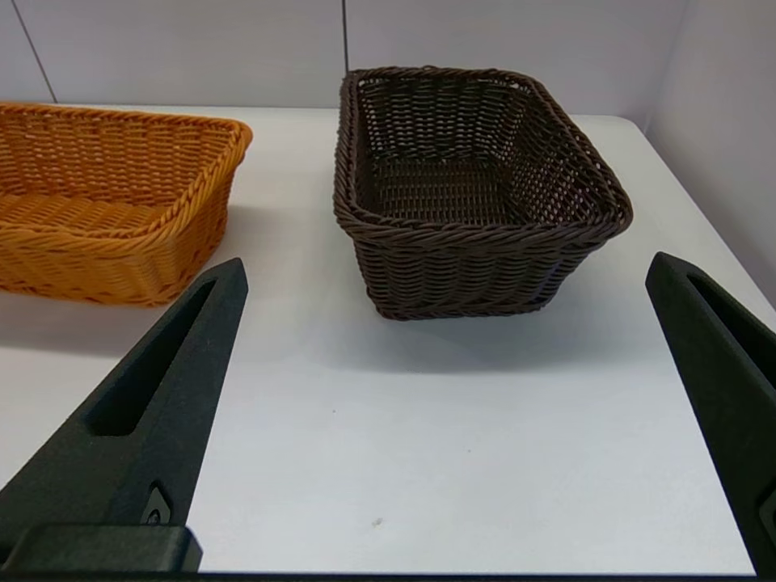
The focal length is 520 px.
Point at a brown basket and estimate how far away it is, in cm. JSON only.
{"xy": [473, 193], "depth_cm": 52.9}
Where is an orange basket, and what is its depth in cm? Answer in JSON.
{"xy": [57, 203], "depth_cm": 50.4}
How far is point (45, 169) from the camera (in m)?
0.50
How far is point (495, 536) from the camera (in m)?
0.27
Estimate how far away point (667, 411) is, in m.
0.33
